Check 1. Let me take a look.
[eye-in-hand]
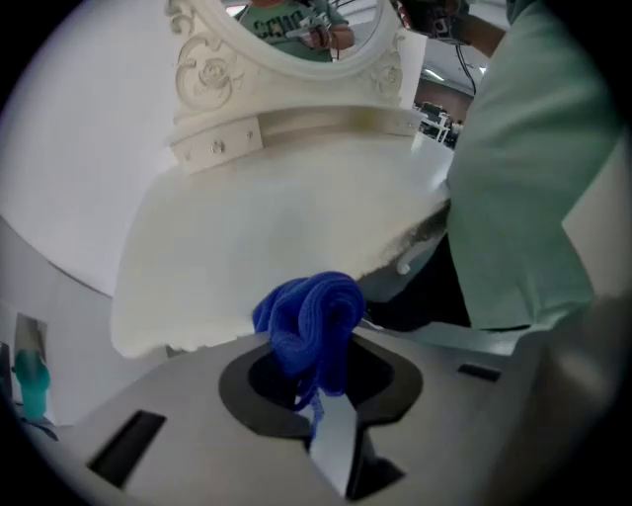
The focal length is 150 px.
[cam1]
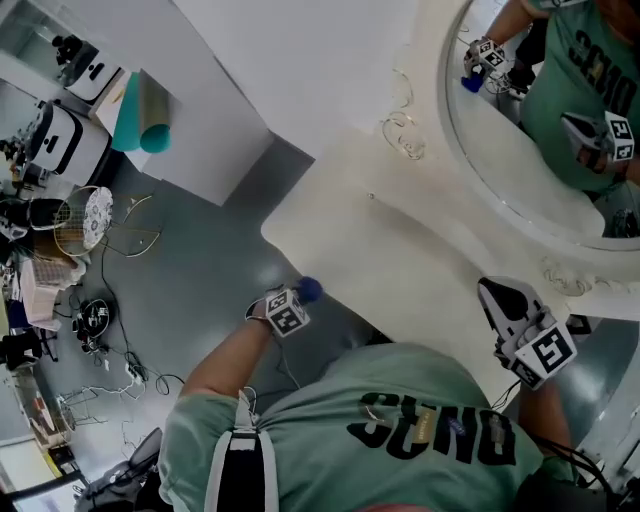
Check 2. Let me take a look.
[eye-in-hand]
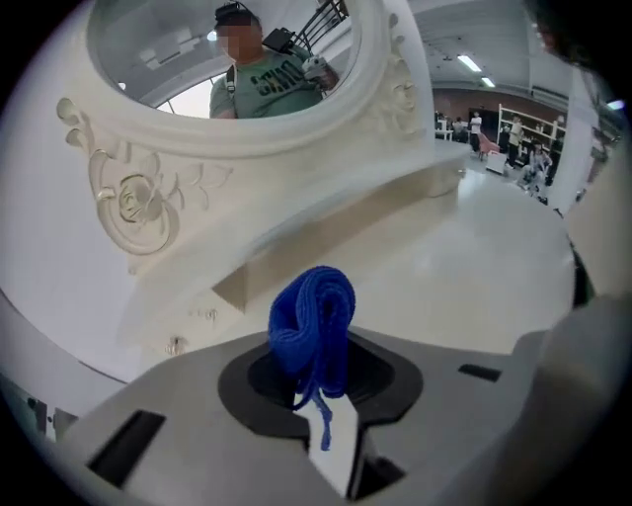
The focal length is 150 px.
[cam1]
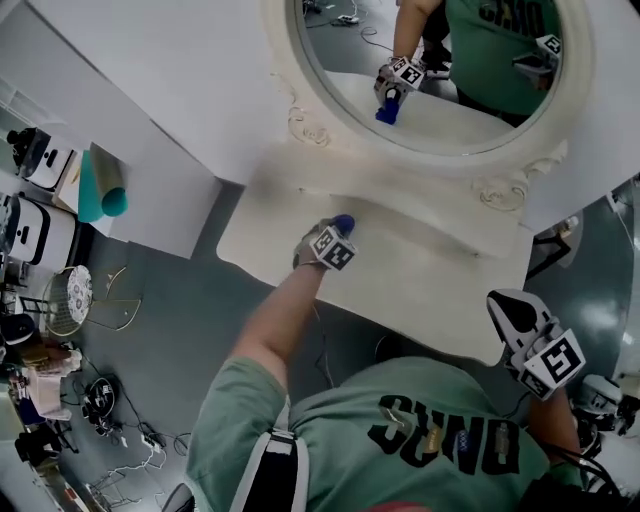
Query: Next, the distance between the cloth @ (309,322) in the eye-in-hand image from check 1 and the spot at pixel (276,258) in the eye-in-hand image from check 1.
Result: 9.6 cm
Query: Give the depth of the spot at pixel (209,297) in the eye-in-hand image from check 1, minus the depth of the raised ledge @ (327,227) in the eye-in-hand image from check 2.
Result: -11.9 cm
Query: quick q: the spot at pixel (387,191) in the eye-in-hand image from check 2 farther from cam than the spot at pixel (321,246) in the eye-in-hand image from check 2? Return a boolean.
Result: true
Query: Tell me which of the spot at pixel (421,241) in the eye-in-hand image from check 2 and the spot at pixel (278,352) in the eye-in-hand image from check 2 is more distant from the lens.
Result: the spot at pixel (421,241) in the eye-in-hand image from check 2
